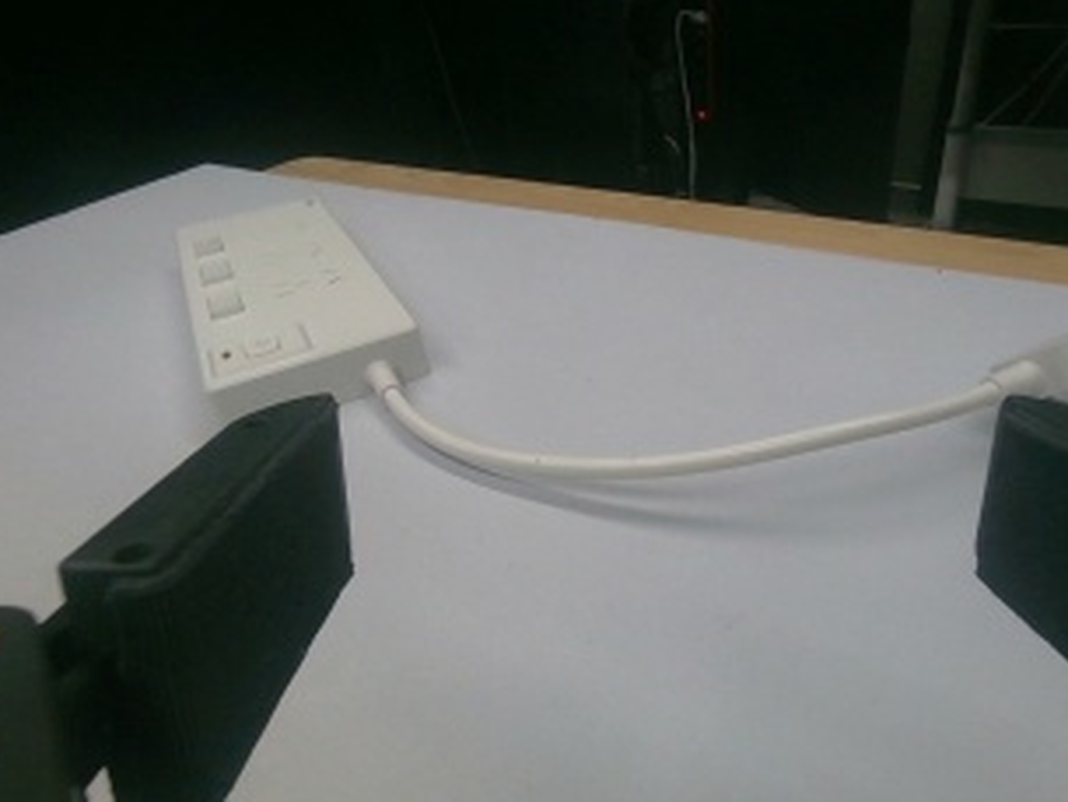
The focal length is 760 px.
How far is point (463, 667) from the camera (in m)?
0.196
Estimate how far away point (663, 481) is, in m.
0.252
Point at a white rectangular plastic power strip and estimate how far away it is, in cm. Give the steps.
Location: (302, 316)
Opposite edges: (194, 328), (386, 287)
Size in pixels = √((386 - 194)² + (328 - 287)²) = 196 px
True size ≈ 8.4 cm
Distance = focal length × true size / size in pixels = 760 × 8.4 / 196 = 32.6 cm
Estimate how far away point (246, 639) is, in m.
0.070
